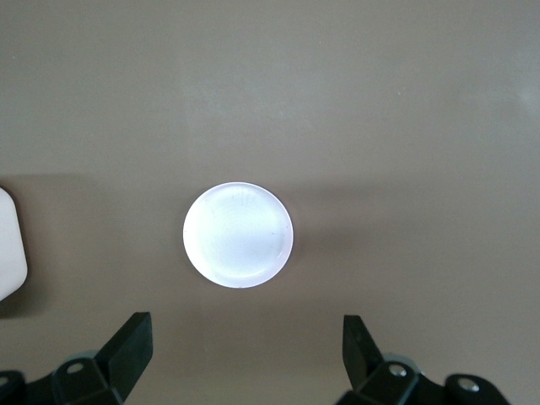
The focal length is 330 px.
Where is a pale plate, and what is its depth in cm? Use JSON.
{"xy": [238, 234], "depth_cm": 56.7}
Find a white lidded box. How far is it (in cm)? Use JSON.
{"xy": [8, 245], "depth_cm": 52.8}
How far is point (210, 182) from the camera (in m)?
0.554
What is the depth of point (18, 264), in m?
0.548
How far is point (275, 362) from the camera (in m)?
0.615
